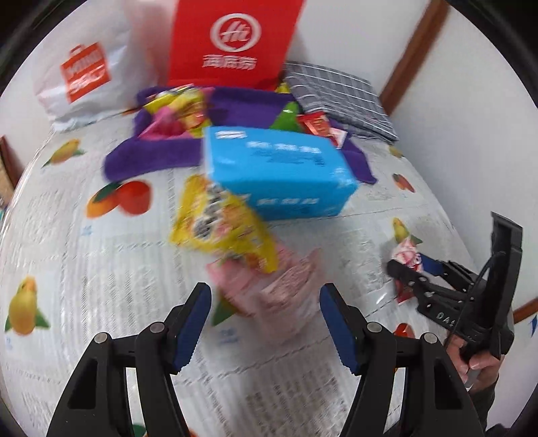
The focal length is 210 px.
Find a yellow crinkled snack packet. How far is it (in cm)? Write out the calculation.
Location: (215, 222)
Opposite edges: (221, 255), (240, 198)
Apparent span = sqrt((240 - 221)**2 + (255 - 198)**2) = 60 px
True span ~ 4.3 cm
Depth = focal length * true span / apparent span = 210 * 4.3 / 60 = 15.1 cm
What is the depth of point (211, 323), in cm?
14.2
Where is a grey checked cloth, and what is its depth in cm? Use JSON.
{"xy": [346, 97], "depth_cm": 43.0}
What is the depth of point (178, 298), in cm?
14.7
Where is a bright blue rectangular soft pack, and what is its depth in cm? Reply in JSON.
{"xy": [288, 175], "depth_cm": 17.2}
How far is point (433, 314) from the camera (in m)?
0.121
